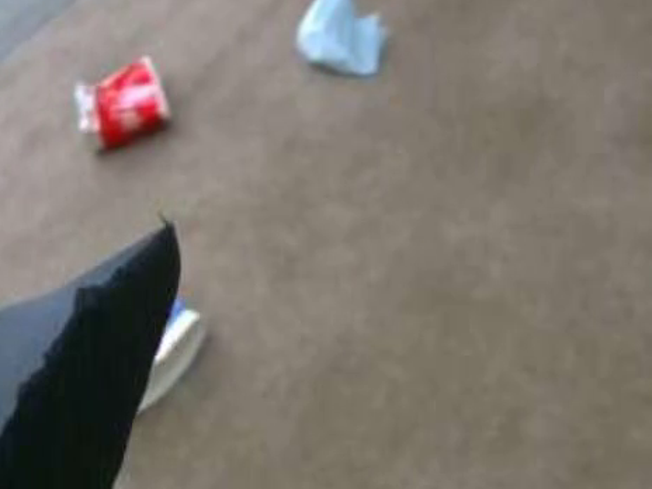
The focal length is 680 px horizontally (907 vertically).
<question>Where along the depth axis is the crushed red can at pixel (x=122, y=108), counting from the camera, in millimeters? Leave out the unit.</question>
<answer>867</answer>
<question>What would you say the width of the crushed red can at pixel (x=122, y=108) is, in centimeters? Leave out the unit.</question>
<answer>10.9</answer>
